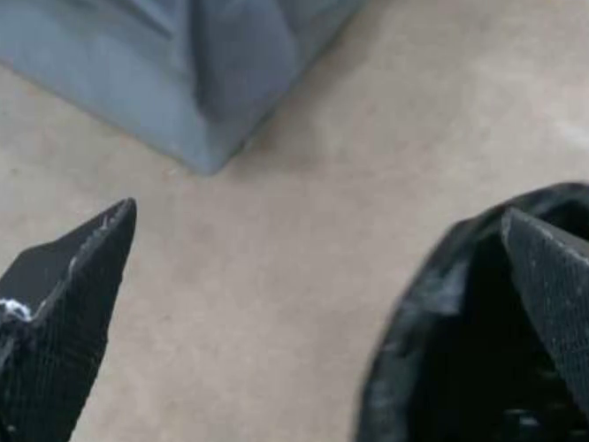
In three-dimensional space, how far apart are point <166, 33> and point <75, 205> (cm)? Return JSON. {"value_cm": 24.8}
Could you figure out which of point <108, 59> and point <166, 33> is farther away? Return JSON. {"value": "point <108, 59>"}
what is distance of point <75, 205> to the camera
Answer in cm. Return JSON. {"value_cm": 60.1}
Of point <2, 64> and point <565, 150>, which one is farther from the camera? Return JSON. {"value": "point <2, 64>"}
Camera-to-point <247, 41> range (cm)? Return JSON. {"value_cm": 48.6}
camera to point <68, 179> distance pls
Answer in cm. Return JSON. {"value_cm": 63.2}
